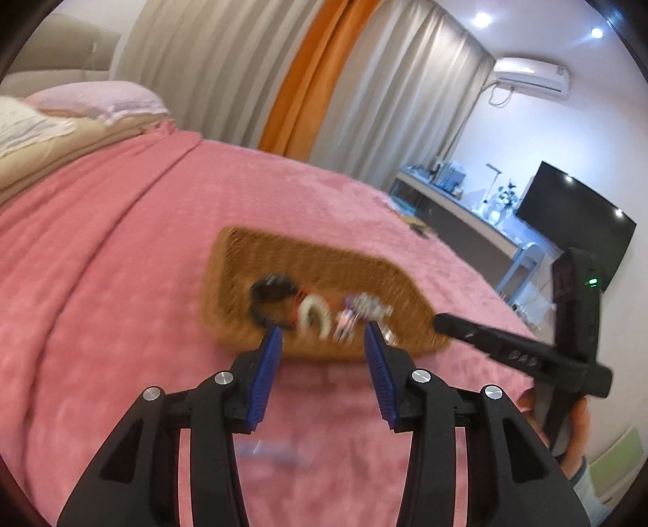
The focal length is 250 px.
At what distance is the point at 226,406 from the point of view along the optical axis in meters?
0.067

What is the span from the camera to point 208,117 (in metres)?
1.474

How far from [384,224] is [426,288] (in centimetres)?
36.6

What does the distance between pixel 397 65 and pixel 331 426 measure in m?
2.424

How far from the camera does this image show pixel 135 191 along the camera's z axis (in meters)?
0.373

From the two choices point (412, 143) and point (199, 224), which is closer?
point (199, 224)

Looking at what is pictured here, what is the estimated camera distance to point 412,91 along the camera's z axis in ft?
5.718

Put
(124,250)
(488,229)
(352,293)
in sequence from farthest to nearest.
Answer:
(488,229), (352,293), (124,250)

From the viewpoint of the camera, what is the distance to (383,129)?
6.246 feet

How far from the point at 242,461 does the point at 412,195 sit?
2.608 meters

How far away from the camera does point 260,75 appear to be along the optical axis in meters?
1.379

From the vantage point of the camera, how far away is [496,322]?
0.545m

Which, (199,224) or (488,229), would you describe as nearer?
(199,224)

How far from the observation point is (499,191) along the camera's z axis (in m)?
1.678

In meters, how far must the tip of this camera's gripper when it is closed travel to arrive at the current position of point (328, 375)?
0.144

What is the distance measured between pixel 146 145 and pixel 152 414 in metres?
0.929

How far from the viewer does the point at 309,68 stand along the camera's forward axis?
1.440m

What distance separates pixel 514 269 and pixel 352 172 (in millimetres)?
1549

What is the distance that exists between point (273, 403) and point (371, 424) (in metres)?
0.101

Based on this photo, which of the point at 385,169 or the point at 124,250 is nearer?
the point at 124,250

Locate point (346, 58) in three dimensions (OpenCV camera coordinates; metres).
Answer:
(0.184, -1.721, 1.499)

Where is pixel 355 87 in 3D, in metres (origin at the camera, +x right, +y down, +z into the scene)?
(0.256, -1.475, 1.634)

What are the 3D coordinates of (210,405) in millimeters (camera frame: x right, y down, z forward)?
(-35, 42, 63)

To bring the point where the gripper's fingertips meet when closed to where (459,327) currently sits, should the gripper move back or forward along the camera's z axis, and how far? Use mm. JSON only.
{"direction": "forward", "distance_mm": 53}

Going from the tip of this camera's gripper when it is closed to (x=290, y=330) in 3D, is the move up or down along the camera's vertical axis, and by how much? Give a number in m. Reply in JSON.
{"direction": "down", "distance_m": 0.026}

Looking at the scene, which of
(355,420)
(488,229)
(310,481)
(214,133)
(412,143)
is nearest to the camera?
(310,481)

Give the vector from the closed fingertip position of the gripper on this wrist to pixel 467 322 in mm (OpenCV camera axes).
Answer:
(125, 12, 56)
